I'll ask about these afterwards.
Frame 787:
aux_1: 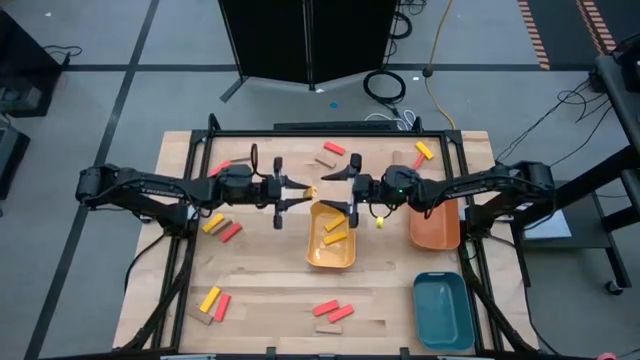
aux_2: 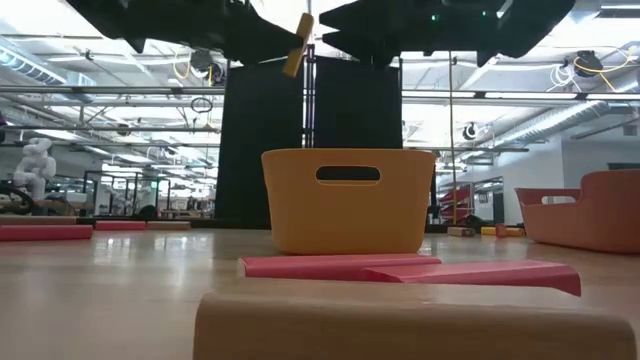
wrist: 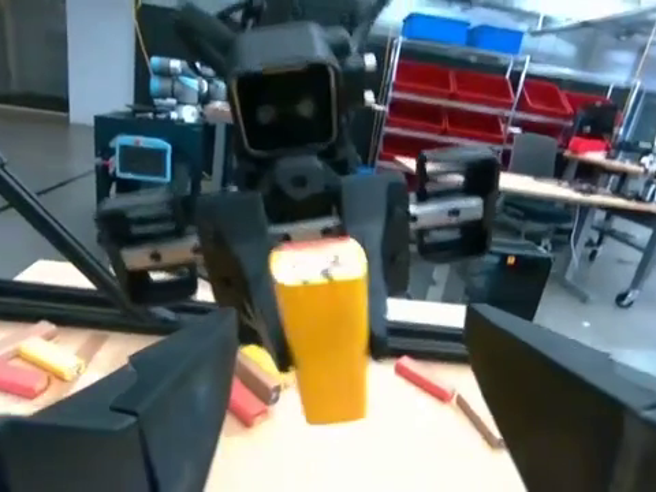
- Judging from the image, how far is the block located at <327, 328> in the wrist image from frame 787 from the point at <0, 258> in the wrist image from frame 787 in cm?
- 287.3 centimeters.
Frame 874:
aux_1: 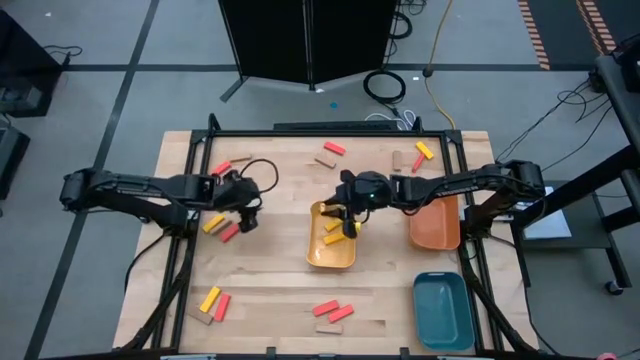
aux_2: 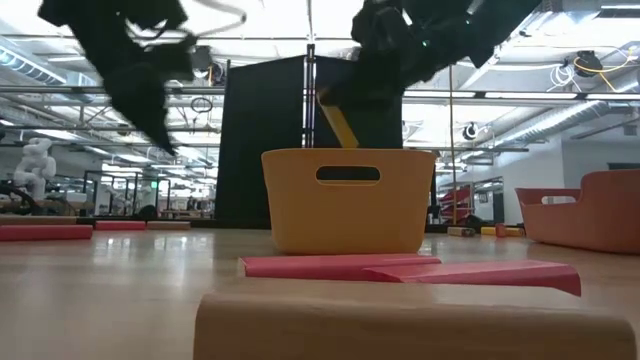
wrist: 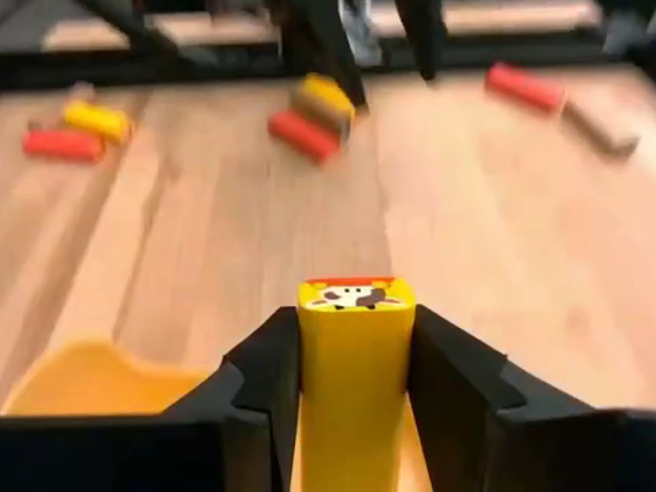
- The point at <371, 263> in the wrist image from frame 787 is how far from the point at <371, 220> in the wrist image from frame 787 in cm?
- 2.4 centimeters.
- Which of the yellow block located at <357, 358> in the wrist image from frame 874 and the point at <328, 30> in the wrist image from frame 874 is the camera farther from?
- The point at <328, 30> in the wrist image from frame 874.
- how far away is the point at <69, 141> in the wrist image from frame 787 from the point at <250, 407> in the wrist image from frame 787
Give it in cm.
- 555.6 centimeters.
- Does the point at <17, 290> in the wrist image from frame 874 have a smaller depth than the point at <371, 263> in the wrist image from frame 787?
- No.
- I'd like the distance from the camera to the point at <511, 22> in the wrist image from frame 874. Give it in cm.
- 54.4 centimeters.
